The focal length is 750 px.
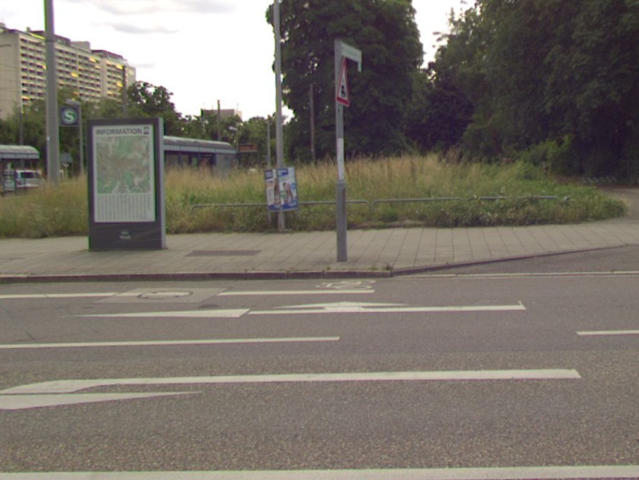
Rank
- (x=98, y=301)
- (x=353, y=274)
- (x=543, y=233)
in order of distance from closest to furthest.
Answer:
1. (x=98, y=301)
2. (x=353, y=274)
3. (x=543, y=233)

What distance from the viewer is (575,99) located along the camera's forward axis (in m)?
29.4

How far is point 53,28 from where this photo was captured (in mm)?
24502

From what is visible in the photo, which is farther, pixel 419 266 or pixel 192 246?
pixel 192 246

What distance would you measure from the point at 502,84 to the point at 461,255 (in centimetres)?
2512

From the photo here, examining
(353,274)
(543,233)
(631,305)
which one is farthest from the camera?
(543,233)

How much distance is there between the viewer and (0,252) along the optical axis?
51.9 ft

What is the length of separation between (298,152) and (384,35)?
40.3 feet

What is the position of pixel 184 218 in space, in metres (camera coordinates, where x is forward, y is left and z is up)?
(17.30, 3.02, 0.49)

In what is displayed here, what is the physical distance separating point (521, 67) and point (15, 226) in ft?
89.7

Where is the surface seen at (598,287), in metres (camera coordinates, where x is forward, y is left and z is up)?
(9.18, -3.48, -0.58)

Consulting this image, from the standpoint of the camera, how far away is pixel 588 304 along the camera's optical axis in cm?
764

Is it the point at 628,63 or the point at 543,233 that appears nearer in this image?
the point at 543,233

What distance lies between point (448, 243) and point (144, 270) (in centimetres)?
526

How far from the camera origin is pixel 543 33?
33291 mm

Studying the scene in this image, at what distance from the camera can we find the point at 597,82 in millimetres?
28682

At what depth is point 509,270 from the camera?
10.9 m

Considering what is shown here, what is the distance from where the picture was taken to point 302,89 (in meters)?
61.5

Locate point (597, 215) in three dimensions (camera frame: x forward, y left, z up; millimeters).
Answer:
(15528, -5934, 494)

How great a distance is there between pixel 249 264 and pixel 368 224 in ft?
14.9

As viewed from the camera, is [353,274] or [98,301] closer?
[98,301]

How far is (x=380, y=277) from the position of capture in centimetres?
1078

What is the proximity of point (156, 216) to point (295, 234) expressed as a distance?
3.29m
